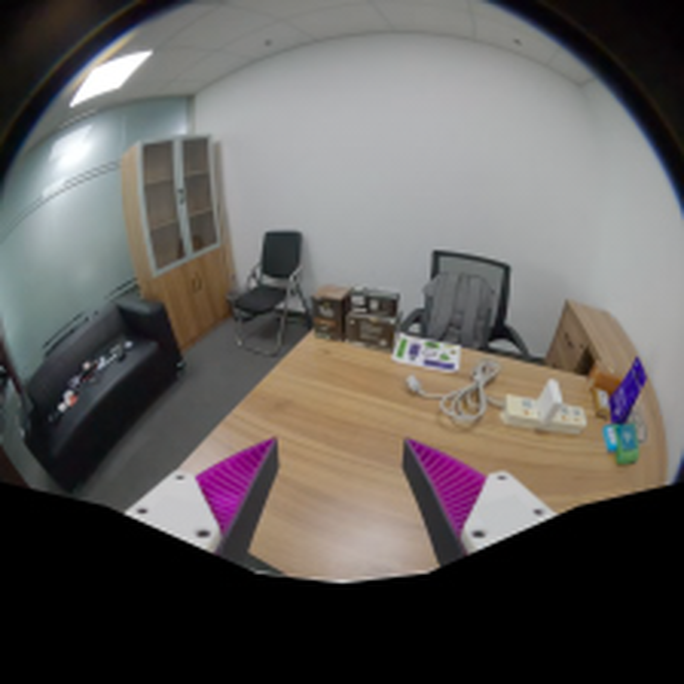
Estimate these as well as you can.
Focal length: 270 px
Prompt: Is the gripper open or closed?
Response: Open

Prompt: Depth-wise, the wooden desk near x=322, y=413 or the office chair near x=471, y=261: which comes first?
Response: When the wooden desk near x=322, y=413 and the office chair near x=471, y=261 are compared by distance to the camera, the closer is the wooden desk.

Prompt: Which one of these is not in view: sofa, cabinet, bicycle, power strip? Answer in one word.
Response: Bicycle

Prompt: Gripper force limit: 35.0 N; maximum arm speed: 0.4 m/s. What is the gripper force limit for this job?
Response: 35.0 N

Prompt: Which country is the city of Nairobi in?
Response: Kenya

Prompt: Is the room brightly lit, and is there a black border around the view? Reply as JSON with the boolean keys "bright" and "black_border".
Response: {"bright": true, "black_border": true}

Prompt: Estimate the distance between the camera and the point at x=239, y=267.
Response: As far as I can tell, the point at x=239, y=267 is 2.33 meters from the camera.

